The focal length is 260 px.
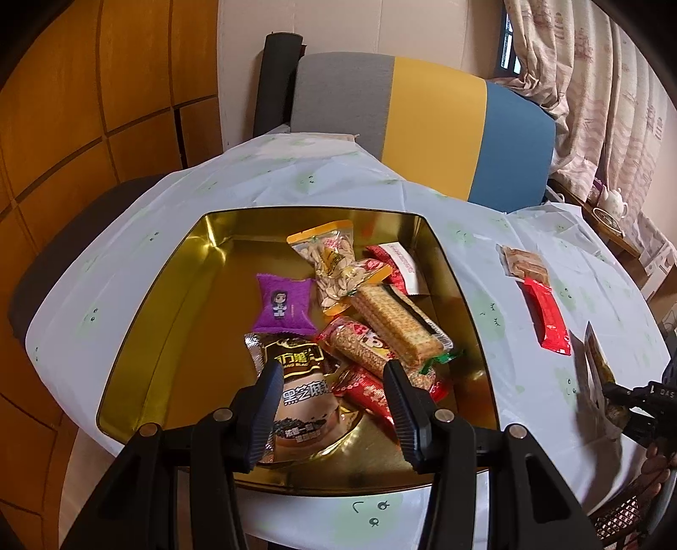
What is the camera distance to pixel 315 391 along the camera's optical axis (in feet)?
0.550

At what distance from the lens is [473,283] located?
29.6cm

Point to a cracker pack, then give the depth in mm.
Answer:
(393, 323), 198 mm

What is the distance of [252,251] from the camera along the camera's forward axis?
0.319 meters

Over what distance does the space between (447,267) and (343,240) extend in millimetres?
112

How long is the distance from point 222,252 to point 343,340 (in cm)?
21.2

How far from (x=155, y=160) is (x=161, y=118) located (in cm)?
18.8

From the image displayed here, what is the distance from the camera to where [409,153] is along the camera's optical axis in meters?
0.868

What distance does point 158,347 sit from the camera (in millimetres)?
207

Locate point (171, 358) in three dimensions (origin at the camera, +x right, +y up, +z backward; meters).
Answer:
(-0.155, -0.062, -0.212)

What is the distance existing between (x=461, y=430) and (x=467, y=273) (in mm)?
283

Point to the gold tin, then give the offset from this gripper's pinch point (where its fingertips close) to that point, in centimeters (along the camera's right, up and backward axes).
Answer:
(140, 338), offset (-16.8, -0.3, -5.0)

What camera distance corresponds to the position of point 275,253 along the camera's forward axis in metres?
0.316

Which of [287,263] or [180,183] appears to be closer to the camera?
[287,263]

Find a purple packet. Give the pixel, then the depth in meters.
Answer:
[284,304], 0.220 meters

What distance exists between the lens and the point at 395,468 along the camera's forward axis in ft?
0.519

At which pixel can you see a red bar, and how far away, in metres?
(546,317), 0.251 metres

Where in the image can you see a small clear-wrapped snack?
(525, 262)

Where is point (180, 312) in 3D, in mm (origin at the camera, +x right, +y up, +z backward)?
(-166, -19, -249)

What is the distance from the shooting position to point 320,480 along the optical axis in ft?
0.498

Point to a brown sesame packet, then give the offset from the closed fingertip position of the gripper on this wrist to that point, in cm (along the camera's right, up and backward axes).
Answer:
(295,393), offset (-2.5, -3.2, -3.7)

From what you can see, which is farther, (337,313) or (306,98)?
(306,98)

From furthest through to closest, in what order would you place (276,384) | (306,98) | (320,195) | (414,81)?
(306,98) → (414,81) → (320,195) → (276,384)
